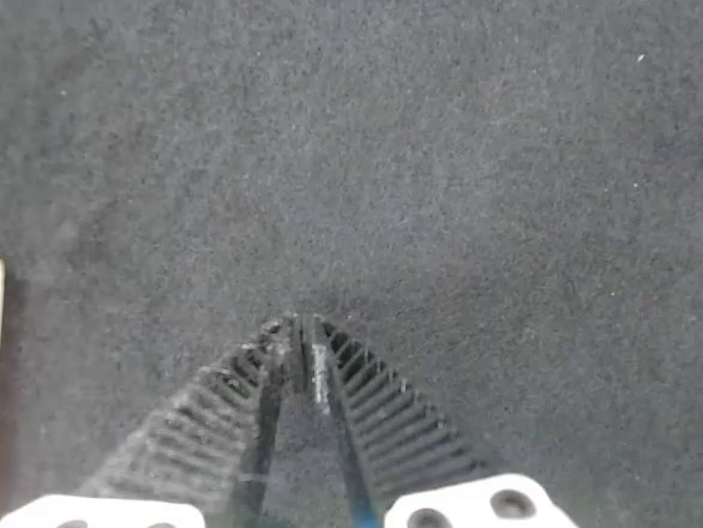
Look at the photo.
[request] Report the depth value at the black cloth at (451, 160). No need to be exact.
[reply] Around 131 mm.
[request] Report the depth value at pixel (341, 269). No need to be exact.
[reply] Around 130 mm.
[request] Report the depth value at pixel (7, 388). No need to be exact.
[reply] Around 125 mm.
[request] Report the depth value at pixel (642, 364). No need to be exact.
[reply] Around 141 mm.
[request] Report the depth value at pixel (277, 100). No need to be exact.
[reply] Around 125 mm.
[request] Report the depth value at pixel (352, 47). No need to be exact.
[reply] Around 126 mm.
